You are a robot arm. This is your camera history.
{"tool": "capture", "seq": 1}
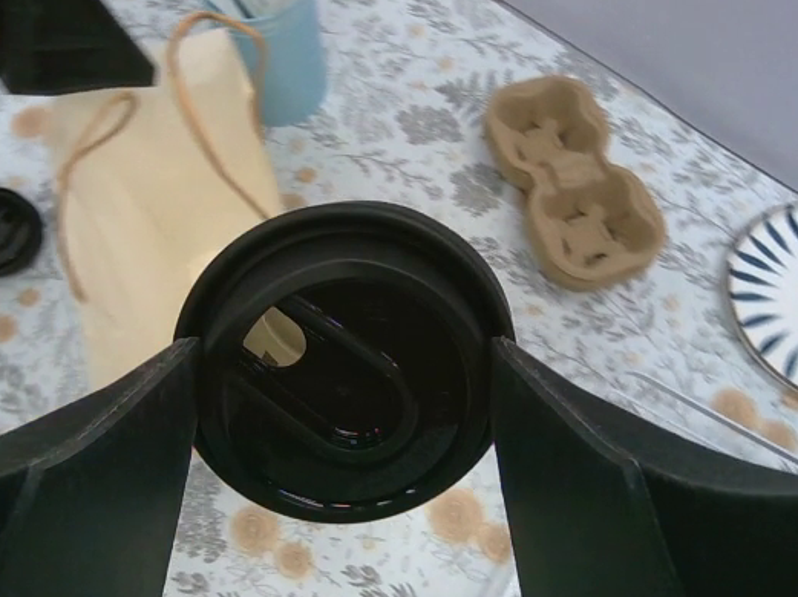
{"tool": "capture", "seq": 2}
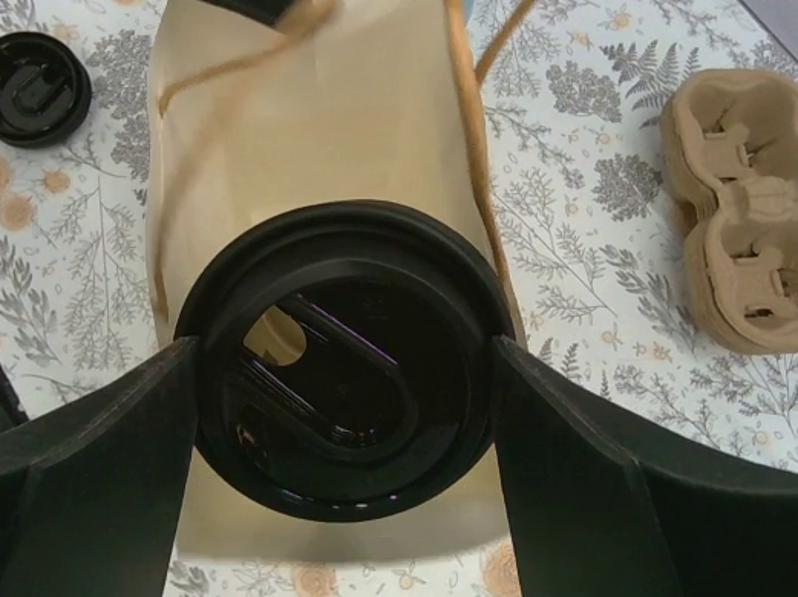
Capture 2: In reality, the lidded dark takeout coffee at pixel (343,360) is 0.073 metres wide.
